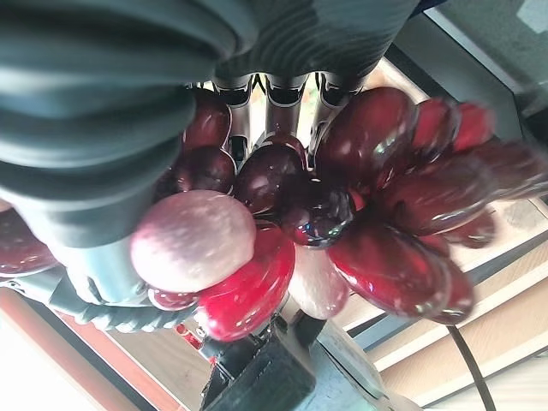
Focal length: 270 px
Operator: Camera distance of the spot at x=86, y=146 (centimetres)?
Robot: The spot at x=86, y=146 has a depth from the camera of 4.6 cm.
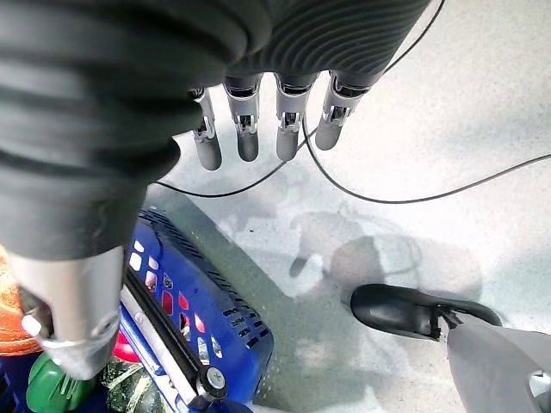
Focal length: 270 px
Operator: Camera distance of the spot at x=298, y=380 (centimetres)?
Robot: The spot at x=298, y=380 has a depth from the camera of 50.0 cm.
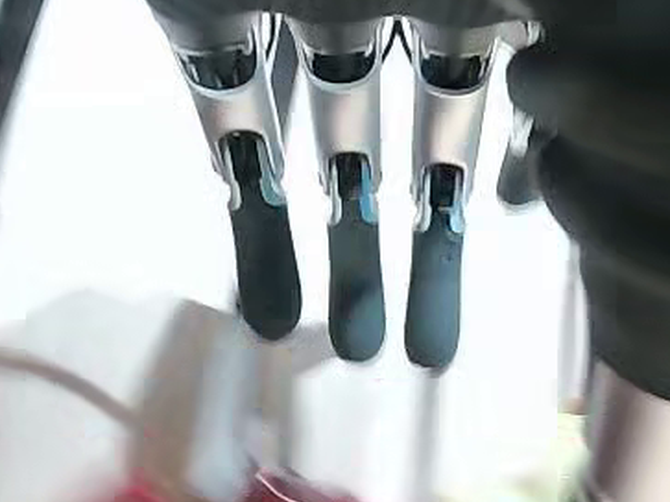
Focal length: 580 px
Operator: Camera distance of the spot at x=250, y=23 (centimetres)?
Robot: The spot at x=250, y=23 has a depth from the camera of 10.5 cm.
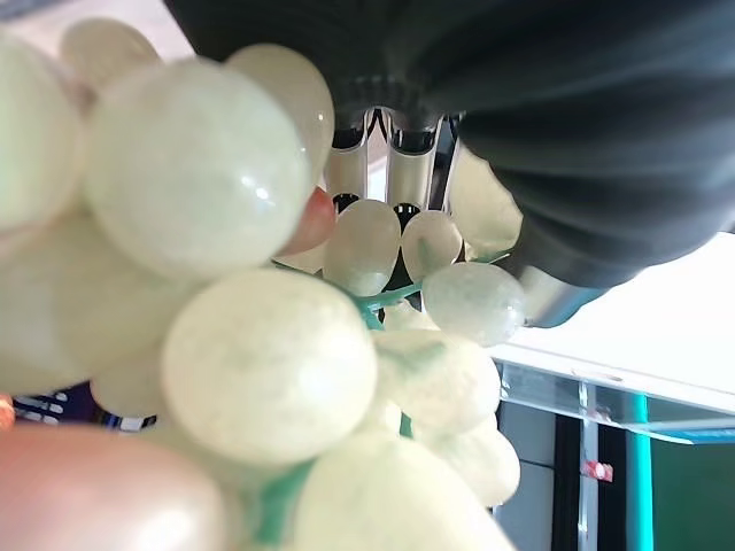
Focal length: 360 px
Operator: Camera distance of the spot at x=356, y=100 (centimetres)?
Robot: The spot at x=356, y=100 has a depth from the camera of 7.2 cm.
